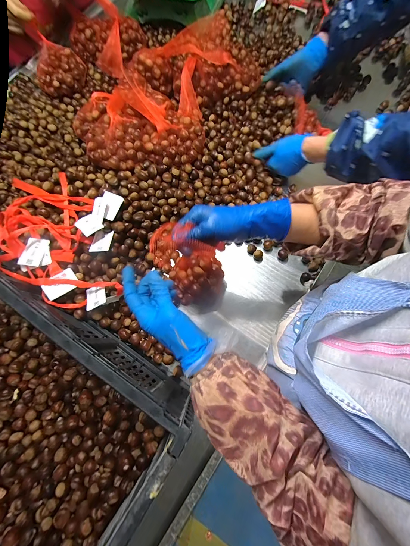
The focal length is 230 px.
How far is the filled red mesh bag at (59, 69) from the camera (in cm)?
64.0
